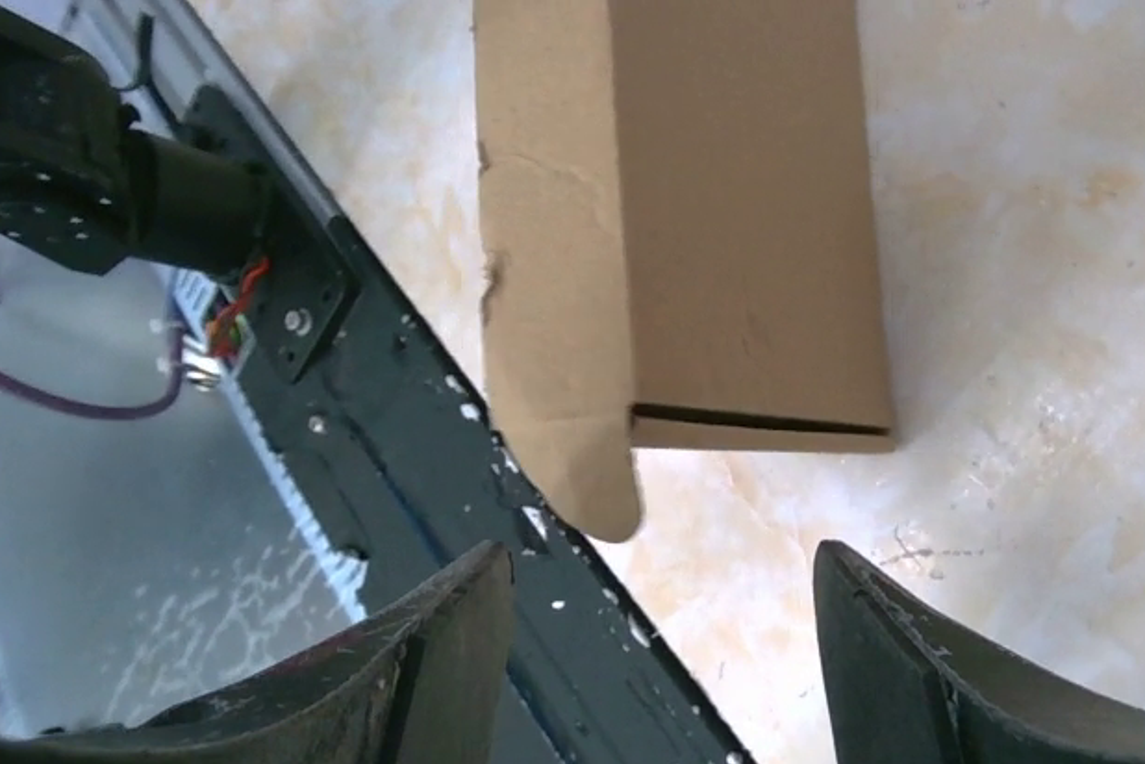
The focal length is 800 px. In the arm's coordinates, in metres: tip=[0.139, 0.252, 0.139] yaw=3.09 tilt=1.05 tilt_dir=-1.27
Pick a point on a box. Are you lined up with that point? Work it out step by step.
Box: at (686, 331)
Where the gripper would land if lowered vertically: (872, 536)
Error right in the image ~ -0.001 m
Error up in the image ~ 0.044 m
Image right, in the arm's axes = (cos(yaw), sin(yaw)) = (cos(3.09), sin(3.09)) = (-0.999, 0.052)
Image up, in the arm's axes = (-sin(yaw), cos(yaw)) = (-0.052, -0.999)
Move = error right * image right + error up * image up = -0.001 * (-0.999, 0.052) + 0.044 * (-0.052, -0.999) = (-0.001, -0.044) m
Goal = tip + move = (0.139, 0.252) + (-0.001, -0.044) = (0.138, 0.208) m
Distance to move = sqrt((-0.001)**2 + (-0.044)**2) = 0.044 m
Lined up (within 0.02 m)? 0.044 >= 0.02, so no
